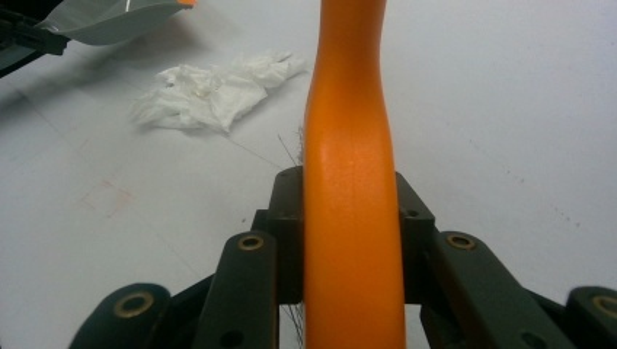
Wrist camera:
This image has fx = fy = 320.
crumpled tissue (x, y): 211,90
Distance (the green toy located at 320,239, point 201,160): can't see any green toy
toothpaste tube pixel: no toothpaste tube in view
